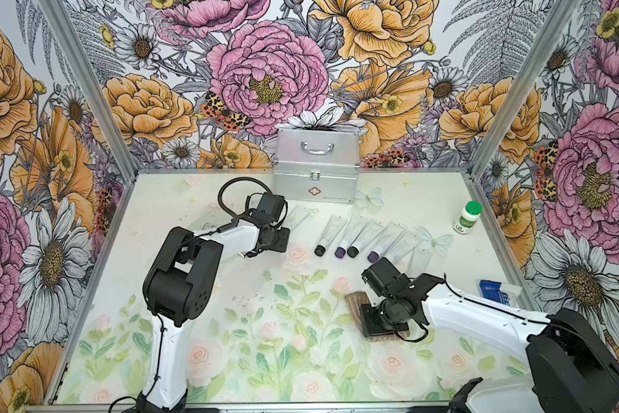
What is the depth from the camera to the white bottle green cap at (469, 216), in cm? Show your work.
Edge pixels: (459, 232), (479, 201)
Physical size ≈ 10.7 cm
Apparent size = √((479 − 459)² + (232 − 201)²) = 37 px
Focal length ≈ 360 px
Distance = focal length × physical size / apparent size = 360 × 10.7 / 37 = 104.1 cm
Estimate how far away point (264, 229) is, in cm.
79.0
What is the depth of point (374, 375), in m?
0.824
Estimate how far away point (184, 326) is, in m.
0.577
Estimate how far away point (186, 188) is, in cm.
120.7
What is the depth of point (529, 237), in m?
1.008
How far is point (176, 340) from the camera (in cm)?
58.4
